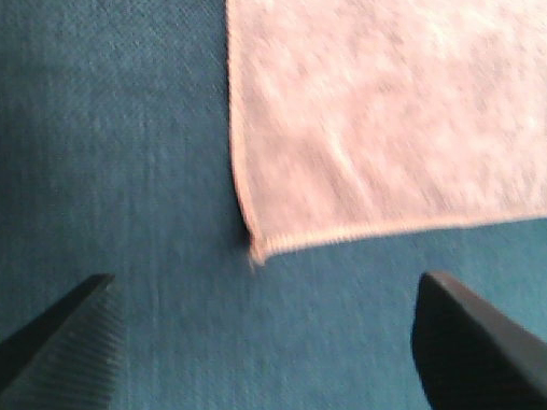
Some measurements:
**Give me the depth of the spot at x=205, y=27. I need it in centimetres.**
19.0 cm.

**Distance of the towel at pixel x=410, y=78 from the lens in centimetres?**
25.8 cm.

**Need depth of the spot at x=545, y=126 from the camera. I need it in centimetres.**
33.6 cm.

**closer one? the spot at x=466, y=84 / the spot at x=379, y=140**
The spot at x=379, y=140.

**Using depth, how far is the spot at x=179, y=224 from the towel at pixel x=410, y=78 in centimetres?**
14.2 cm.

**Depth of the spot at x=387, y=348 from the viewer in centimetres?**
25.0 cm.

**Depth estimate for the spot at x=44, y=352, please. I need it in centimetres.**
8.5 cm.

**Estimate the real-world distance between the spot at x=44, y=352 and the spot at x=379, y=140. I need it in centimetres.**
18.8 cm.

